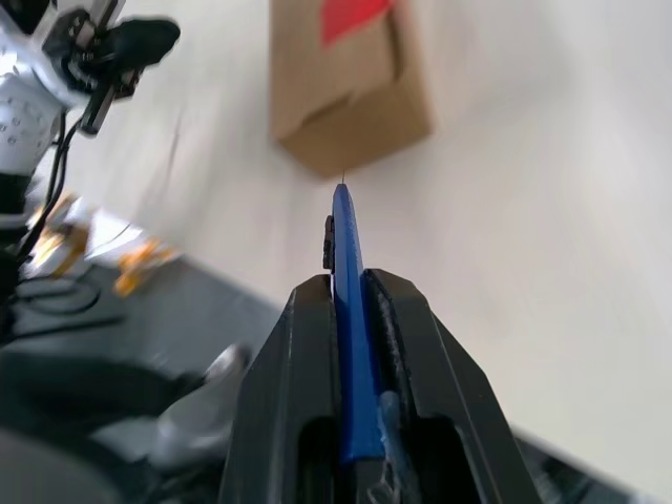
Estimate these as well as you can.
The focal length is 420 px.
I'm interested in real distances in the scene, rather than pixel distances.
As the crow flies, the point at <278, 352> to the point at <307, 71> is 249 millimeters.
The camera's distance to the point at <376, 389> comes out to 63 millimeters.
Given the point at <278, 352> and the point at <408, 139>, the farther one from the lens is the point at <408, 139>.
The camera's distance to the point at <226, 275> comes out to 341 millimeters.
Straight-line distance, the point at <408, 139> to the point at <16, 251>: 358 millimeters.
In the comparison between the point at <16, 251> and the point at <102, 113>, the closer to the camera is the point at <102, 113>.
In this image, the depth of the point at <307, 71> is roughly 275 millimeters.
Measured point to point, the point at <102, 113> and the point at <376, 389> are 330 millimeters apart.
